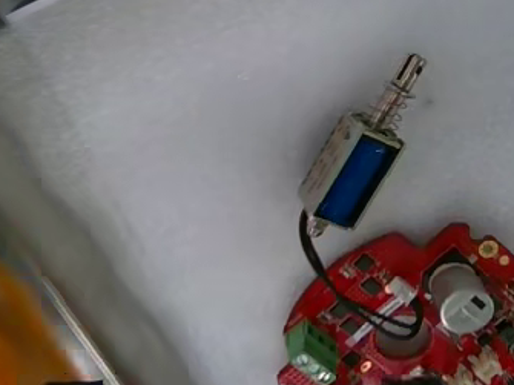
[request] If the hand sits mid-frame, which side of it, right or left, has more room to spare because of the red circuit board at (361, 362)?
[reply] left
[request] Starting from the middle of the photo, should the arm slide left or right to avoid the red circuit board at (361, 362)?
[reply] left
